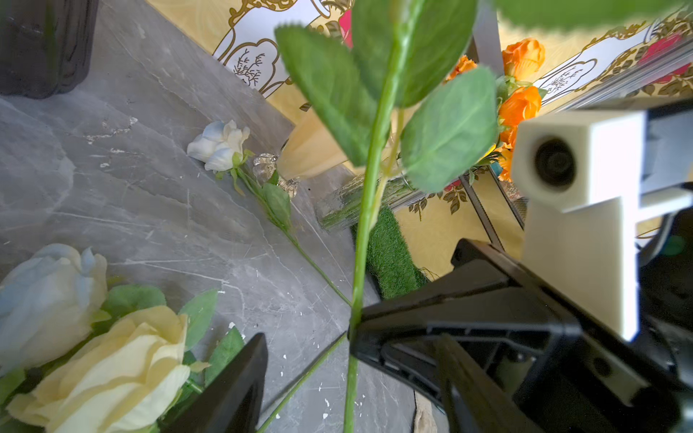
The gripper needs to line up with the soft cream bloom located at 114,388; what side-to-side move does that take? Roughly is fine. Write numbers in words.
twelve centimetres left
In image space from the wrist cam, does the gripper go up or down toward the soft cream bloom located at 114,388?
down
